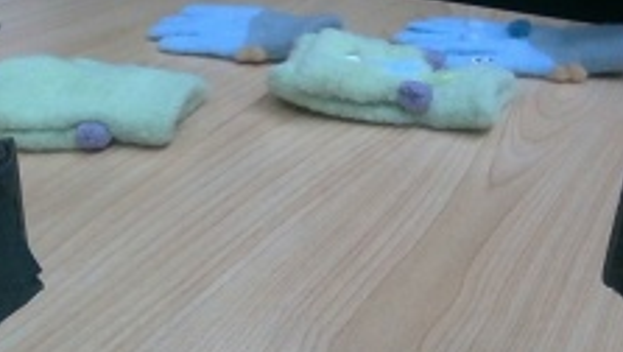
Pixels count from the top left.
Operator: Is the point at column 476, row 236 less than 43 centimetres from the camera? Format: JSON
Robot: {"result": true}
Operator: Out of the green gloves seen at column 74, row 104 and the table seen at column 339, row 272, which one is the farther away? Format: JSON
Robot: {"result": "green gloves"}
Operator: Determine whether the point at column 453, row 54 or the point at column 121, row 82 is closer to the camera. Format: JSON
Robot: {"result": "point at column 121, row 82"}
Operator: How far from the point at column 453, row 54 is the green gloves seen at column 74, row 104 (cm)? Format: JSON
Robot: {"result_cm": 21.6}
